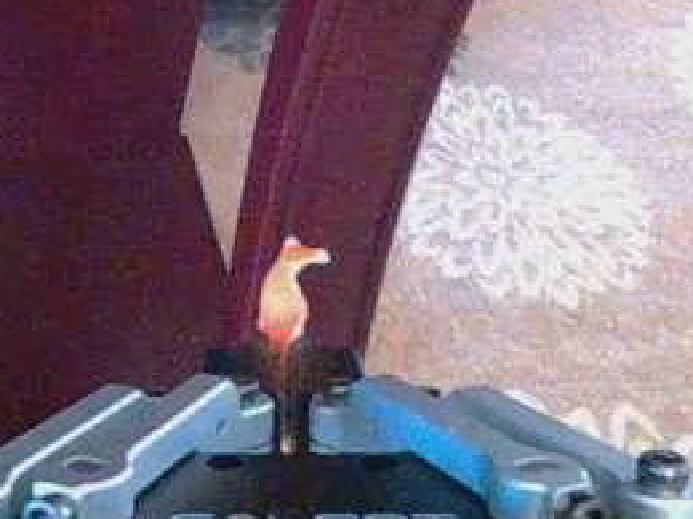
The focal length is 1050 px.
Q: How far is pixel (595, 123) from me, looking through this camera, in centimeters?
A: Roughly 118.1 cm.
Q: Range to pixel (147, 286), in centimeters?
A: It's 78.5 cm away.
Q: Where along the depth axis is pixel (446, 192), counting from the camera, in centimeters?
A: 103.8 cm, roughly.
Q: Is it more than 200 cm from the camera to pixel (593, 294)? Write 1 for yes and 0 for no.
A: 0
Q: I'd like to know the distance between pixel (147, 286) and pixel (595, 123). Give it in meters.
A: Estimated: 0.605 m.
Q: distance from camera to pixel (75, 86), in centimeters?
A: It's 80.9 cm away.
